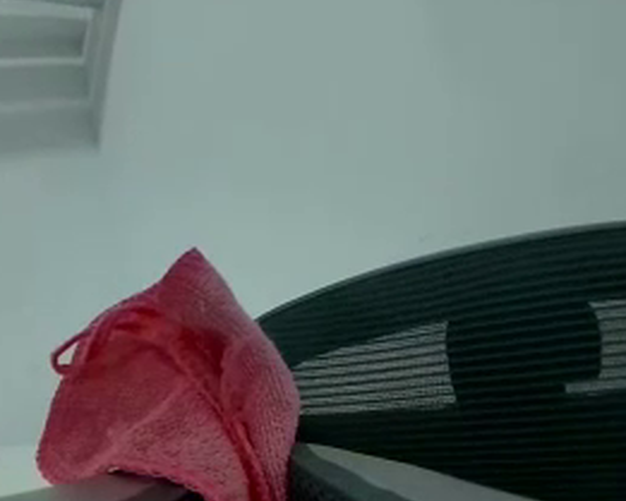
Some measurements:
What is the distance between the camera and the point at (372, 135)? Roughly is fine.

484 mm.

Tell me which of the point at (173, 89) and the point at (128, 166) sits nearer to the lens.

The point at (173, 89).

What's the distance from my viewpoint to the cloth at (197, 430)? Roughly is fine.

90 mm.

